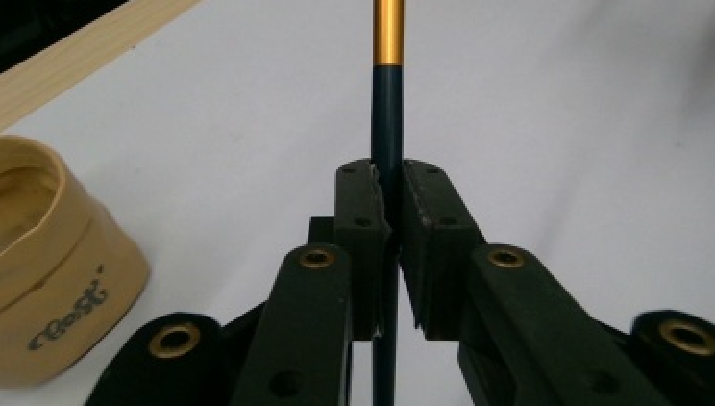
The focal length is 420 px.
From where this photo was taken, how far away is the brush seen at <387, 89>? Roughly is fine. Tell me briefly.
The brush seen at <387, 89> is at a depth of 10 centimetres.

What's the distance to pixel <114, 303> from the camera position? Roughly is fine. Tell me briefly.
Pixel <114, 303> is at a depth of 19 centimetres.

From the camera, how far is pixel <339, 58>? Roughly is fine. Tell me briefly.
In this image, the depth of pixel <339, 58> is roughly 31 centimetres.

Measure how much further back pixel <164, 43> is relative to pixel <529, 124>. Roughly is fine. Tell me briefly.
Measured from the camera, pixel <164, 43> sits behind pixel <529, 124> by 6 centimetres.

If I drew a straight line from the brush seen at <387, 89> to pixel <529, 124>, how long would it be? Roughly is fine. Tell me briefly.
The brush seen at <387, 89> and pixel <529, 124> are 20 centimetres apart.

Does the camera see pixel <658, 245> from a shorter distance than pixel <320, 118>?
yes

